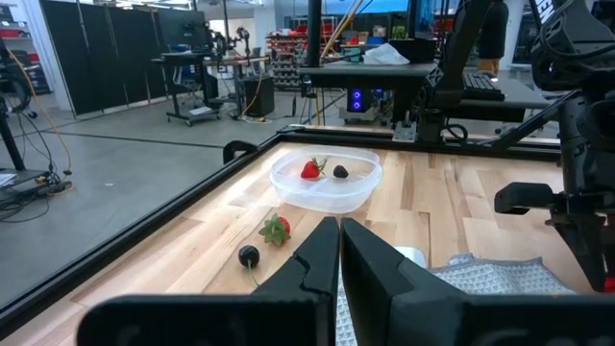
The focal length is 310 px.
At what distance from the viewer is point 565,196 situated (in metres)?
0.318

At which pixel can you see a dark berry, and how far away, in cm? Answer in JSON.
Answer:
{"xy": [249, 255], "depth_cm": 35.8}

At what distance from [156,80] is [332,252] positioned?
5.411 m

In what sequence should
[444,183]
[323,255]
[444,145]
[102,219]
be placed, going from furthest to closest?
1. [102,219]
2. [444,145]
3. [444,183]
4. [323,255]

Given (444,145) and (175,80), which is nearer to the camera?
(444,145)

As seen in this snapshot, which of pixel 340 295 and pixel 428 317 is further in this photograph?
pixel 340 295

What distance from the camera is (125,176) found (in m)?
2.486

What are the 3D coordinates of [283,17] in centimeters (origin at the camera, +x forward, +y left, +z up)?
(454.3, 38.5, 232.0)

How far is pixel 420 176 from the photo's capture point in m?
0.583

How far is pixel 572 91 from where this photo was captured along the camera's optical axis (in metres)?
0.349

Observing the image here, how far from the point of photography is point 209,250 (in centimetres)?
38.9

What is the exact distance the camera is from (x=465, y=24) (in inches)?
21.52

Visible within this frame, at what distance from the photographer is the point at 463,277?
31.9cm

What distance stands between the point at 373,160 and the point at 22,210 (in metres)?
2.520

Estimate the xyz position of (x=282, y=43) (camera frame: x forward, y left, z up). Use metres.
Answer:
(4.310, 0.378, 1.836)

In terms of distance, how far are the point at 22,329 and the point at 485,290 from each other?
0.442 meters

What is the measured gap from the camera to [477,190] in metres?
0.524

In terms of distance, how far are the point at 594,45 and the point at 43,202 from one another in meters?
2.825
